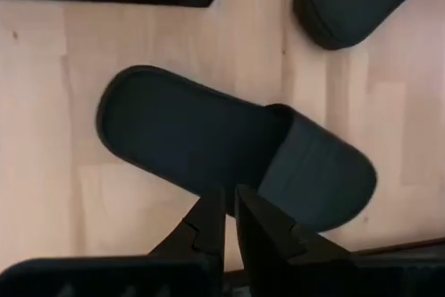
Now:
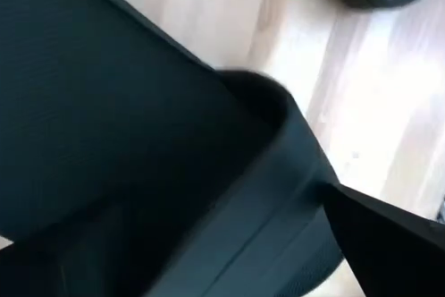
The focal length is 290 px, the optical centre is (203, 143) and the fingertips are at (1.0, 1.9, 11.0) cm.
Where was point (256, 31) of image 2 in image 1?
[282, 78]
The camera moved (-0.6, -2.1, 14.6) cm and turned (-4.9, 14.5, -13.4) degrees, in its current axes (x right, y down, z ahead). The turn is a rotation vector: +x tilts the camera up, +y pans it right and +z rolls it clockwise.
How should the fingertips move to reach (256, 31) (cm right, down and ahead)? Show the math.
Match in image 1: (282, 78)
Lens distortion: small
Corrected for the turn = (282, 78) rotated by (4.9, -14.5, 13.4) degrees = (223, 66)
Disparity in y = 66 - 31 = 35 px
Pixels from centre = 66 - 143 = -77 px
Depth = (focal length * move down - pixels from centre * move ahead) / disparity = (290 * (-2.1) - (-77) * 14.6) / 35 = (-609 - (-1124.2)) / 35 = 515.2 / 35 = 14.7 cm
Right of the camera = (x - centre x) * depth / focal length = (256 - 203) * 14.7 / 290 = 2.7 cm
Down from the camera = (y - centre y) * depth / focal length = (31 - 143) * 14.7 / 290 = -5.7 cm
From the fingertips = (right, down, depth) - fingertips = (2.7, -5.7, 14.7) - (1.0, 1.9, 11.0) = (1.7, -7.6, 3.7) cm
Between the fingers? no
